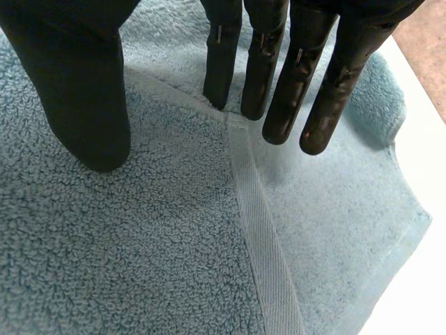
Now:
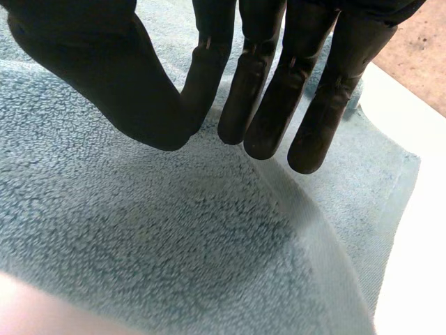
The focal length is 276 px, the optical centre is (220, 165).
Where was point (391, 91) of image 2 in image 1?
[429, 124]
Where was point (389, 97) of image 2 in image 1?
[424, 130]
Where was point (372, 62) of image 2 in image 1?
[421, 84]
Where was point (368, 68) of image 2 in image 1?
[414, 91]
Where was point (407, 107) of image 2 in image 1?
[437, 147]
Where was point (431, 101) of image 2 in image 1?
out of view
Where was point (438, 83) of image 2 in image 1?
out of view
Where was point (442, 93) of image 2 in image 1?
out of view
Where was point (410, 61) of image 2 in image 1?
out of view
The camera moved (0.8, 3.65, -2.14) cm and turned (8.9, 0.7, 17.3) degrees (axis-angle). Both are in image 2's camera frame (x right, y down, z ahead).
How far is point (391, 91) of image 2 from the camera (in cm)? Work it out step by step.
Match in image 1: (429, 124)
Lens distortion: small
Without the rotation = (429, 124) rotated by (-8.9, -0.7, -17.3) degrees = (404, 109)
Shift in y = 109 − 91 = 18 px
Pixels from centre = 109 − 165 = -56 px
Depth = (focal length × move down − pixels from centre × move ahead) / shift = (276 × 3.65 − (-56) × (-2.14)) / 18 = (1007.4 − 119.84) / 18 = 887.56 / 18 = 49.3 cm
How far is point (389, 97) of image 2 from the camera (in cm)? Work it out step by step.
Match in image 1: (424, 130)
Lens distortion: small
Without the rotation = (424, 130) rotated by (-8.9, -0.7, -17.3) degrees = (401, 116)
Shift in y = 116 − 97 = 19 px
Pixels from centre = 116 − 165 = -49 px
Depth = (focal length × move down − pixels from centre × move ahead) / shift = (276 × 3.65 − (-49) × (-2.14)) / 19 = (1007.4 − 104.86) / 19 = 902.54 / 19 = 47.5 cm
